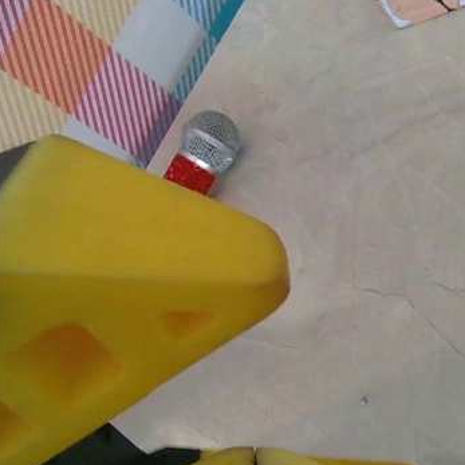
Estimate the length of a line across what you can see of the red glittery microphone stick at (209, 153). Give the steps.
Real size ≈ 4.4 cm
Edges: (180, 141), (231, 162)
Size in the image = √((231 − 180)² + (162 − 141)²) = 55 px
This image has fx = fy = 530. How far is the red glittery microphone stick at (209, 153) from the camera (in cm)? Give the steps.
Distance = focal length × real size ÷ size in the image = 530 × 4.4 ÷ 55 = 42.4 cm
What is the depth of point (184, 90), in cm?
64.3
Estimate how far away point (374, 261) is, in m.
0.308
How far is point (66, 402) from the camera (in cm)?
6.1
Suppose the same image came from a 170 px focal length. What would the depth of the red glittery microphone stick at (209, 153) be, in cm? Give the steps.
Distance = focal length × real size ÷ size in the image = 170 × 4.4 ÷ 55 = 13.6 cm
